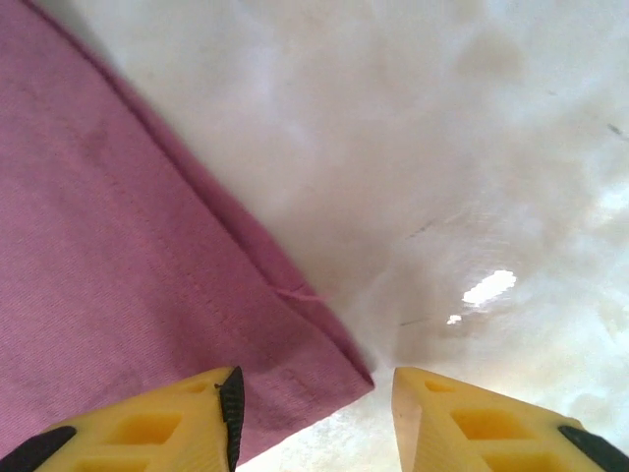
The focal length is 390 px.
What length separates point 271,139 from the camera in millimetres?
90

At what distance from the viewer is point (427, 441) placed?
66 millimetres

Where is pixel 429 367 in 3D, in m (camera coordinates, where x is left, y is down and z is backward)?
(-0.030, 0.033, -0.100)

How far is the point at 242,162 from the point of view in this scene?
91 mm

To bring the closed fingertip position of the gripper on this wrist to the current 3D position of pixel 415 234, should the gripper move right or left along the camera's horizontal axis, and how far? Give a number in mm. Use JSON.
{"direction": "right", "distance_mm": 24}

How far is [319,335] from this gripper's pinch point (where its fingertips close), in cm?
1.2

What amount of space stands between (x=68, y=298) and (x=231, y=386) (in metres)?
0.051

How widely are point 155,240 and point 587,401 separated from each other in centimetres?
11.9

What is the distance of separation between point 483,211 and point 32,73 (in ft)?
0.362

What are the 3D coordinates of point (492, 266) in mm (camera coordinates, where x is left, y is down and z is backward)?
(-44, 7, -95)

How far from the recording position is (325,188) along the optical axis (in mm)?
92

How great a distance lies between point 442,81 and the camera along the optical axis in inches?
3.41

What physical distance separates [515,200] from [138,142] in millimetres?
90

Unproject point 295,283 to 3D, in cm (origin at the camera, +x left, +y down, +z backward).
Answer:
(0.5, 1.1, -9.7)

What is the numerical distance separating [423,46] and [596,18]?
0.037 m

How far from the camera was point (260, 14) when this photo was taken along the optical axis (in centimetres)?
8.5

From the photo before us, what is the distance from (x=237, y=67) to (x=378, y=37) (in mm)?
32

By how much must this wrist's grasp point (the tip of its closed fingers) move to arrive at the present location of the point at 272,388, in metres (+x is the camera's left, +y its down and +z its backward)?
(0.012, 0.004, -0.009)

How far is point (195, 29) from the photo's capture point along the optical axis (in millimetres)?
86

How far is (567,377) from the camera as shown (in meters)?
0.100

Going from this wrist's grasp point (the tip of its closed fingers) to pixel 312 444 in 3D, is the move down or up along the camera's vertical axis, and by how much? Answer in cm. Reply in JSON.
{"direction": "down", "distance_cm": 2.1}

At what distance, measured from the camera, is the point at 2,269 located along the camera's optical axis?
3.86 inches
